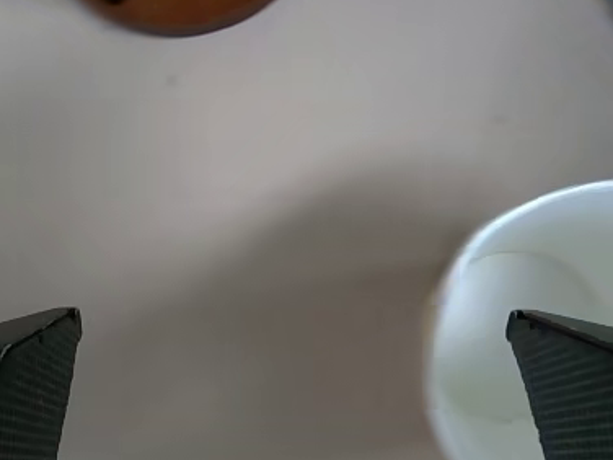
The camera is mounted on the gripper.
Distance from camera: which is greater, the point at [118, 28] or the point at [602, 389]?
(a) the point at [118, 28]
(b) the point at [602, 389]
(a) the point at [118, 28]
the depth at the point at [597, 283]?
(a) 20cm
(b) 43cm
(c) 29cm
(a) 20cm
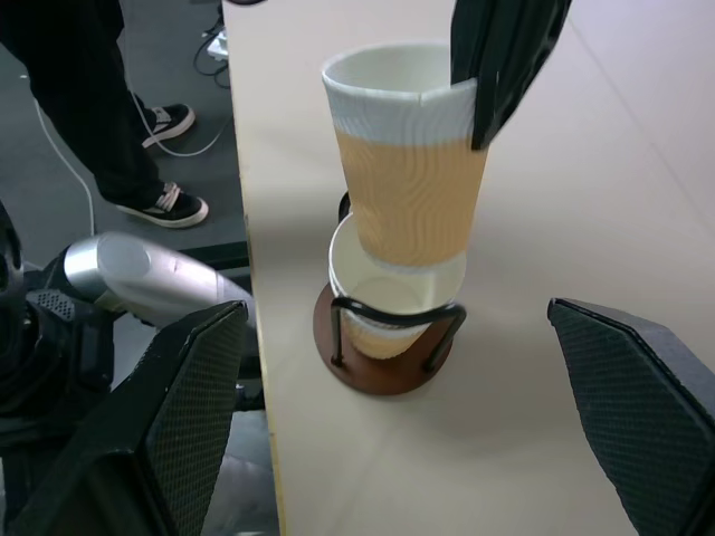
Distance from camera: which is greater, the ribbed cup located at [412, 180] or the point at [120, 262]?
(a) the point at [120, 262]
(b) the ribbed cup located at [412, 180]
(a) the point at [120, 262]
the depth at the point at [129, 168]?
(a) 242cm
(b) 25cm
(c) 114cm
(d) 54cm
(c) 114cm
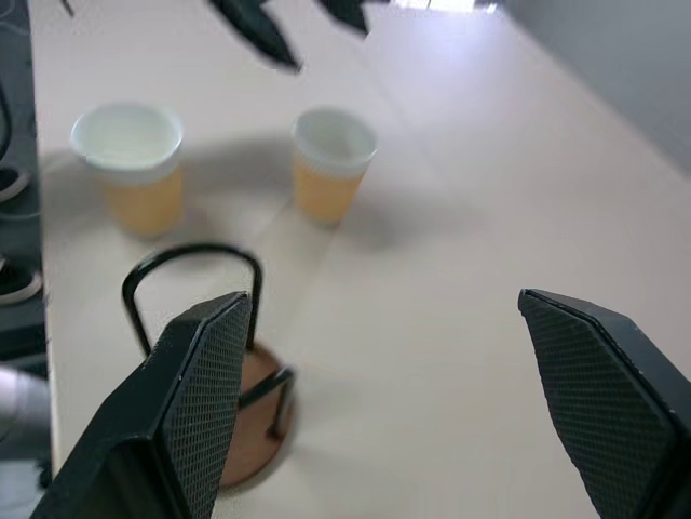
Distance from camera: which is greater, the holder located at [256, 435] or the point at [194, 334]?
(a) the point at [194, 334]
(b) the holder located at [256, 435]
(b) the holder located at [256, 435]
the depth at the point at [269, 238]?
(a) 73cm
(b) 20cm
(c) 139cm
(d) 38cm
(d) 38cm
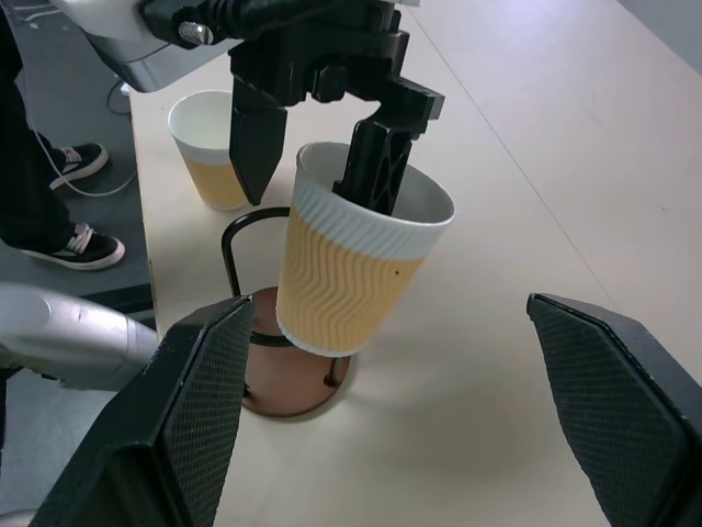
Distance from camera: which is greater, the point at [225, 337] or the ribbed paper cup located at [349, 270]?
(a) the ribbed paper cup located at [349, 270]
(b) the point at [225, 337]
(a) the ribbed paper cup located at [349, 270]
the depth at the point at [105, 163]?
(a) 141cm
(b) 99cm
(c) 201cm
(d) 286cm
(a) 141cm
